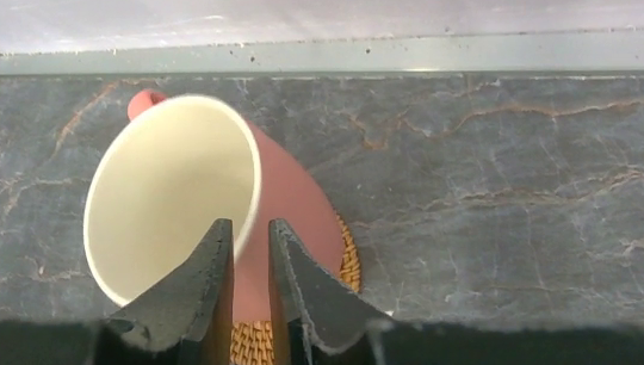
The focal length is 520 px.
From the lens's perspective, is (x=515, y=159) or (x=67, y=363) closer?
(x=67, y=363)

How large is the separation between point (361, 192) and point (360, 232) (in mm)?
21

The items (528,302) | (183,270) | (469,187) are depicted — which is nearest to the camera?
(183,270)

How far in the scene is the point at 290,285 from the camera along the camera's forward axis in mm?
94

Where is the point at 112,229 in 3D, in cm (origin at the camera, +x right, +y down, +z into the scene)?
(-7.8, 1.8, 18.4)

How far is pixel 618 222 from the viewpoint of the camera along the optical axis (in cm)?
22.8

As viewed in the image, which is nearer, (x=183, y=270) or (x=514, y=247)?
(x=183, y=270)

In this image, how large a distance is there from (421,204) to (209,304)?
7.46 inches

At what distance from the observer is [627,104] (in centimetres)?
23.9

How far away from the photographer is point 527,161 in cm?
24.8

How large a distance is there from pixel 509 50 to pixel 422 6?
50 millimetres

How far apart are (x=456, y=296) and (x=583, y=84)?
0.113 metres

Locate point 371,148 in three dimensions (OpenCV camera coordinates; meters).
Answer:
(0.025, -0.018, 0.279)

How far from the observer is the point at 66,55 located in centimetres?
43.3

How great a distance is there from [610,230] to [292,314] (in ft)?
0.627

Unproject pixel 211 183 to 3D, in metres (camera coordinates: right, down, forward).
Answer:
(-0.045, 0.000, 0.206)

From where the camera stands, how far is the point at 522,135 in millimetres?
252

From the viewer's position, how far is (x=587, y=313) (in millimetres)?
223

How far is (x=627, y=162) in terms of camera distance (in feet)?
0.764

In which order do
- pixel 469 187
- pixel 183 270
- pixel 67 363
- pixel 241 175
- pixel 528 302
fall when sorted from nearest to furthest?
pixel 67 363 < pixel 183 270 < pixel 241 175 < pixel 528 302 < pixel 469 187

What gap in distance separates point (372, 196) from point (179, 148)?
0.113 m

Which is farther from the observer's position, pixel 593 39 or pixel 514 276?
pixel 593 39

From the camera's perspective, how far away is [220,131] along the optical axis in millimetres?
188
